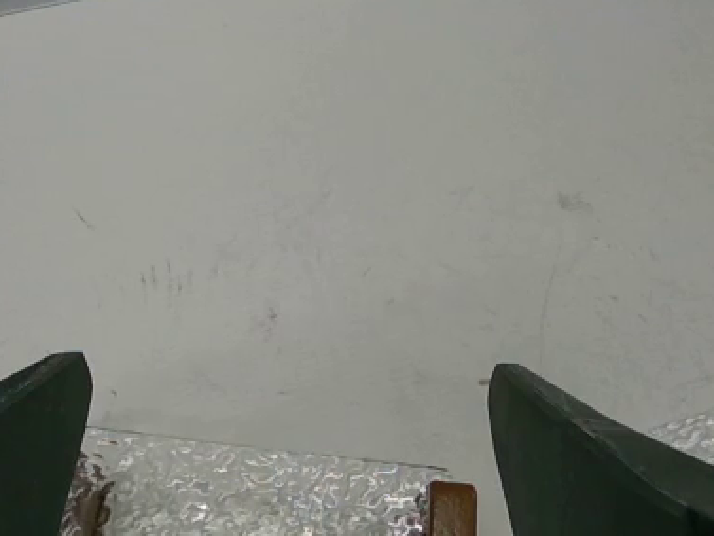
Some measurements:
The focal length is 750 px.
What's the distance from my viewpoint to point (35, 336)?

40.5 cm.

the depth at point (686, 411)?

39.9 cm.

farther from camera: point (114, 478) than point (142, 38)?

Nope.

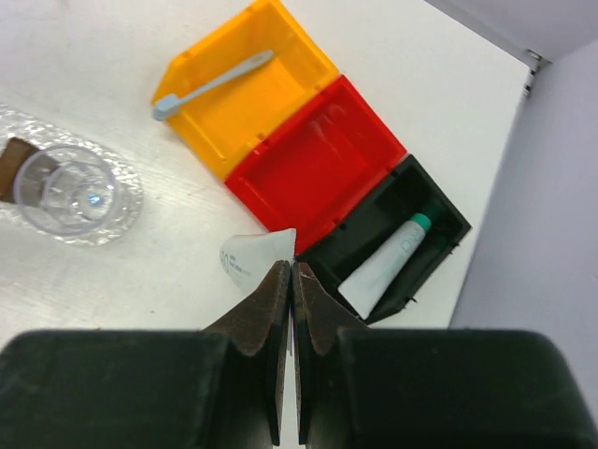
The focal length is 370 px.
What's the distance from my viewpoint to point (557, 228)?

45.7 cm.

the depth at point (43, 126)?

41.1 cm.

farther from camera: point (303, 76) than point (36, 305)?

Yep.

